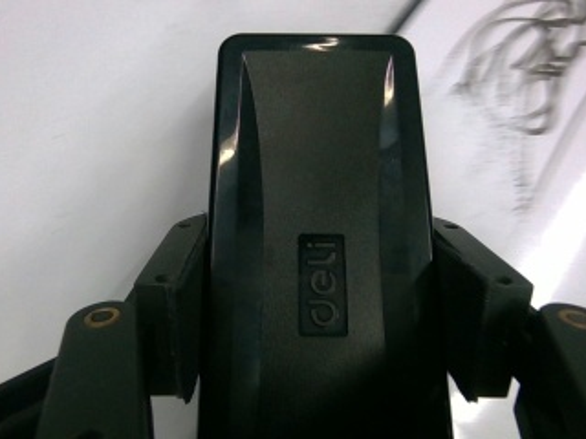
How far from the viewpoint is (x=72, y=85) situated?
14.1 centimetres

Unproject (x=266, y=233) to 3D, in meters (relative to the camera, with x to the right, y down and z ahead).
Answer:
(-0.005, 0.003, 0.080)

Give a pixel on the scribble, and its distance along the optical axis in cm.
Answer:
[533,83], 13.3 cm

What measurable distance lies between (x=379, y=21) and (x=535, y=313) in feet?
0.386

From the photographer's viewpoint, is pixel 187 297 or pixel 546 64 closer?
pixel 187 297

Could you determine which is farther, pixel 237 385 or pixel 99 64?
pixel 99 64

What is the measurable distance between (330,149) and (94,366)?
0.193 feet

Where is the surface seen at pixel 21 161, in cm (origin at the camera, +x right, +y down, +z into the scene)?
(-9.4, -2.0, 13.4)

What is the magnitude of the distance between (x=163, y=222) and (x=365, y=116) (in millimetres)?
74

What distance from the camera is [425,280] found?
0.259ft

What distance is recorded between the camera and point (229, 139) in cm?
8.5

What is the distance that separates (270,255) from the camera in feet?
0.257

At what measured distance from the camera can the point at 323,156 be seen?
84mm

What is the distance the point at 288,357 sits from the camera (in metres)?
0.073

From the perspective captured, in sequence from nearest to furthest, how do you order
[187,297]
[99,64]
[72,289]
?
[187,297], [72,289], [99,64]

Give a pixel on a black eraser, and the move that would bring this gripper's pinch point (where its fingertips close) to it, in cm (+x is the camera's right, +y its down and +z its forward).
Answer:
(315, 183), offset (-0.1, -1.5, -3.1)

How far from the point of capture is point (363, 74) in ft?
0.293

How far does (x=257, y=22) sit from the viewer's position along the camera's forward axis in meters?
0.146
